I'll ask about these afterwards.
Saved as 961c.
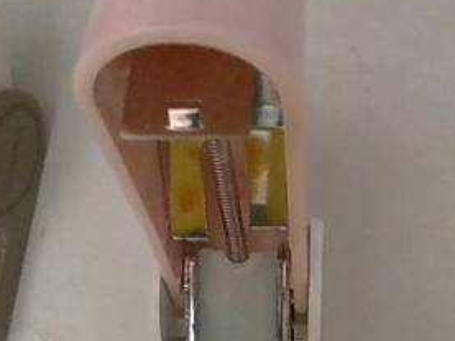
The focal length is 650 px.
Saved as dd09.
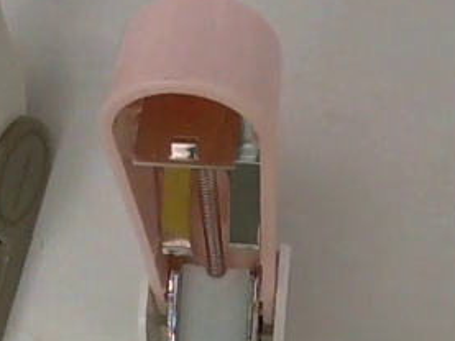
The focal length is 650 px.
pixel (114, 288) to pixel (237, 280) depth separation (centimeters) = 2.4
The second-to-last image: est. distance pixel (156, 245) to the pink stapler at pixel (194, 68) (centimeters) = 3.6
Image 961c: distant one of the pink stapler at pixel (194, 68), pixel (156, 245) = pixel (156, 245)
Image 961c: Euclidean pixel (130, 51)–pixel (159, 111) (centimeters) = 0.7
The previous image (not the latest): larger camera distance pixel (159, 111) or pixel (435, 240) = pixel (435, 240)
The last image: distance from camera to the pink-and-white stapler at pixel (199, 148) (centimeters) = 8.0
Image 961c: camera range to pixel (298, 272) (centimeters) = 9.6
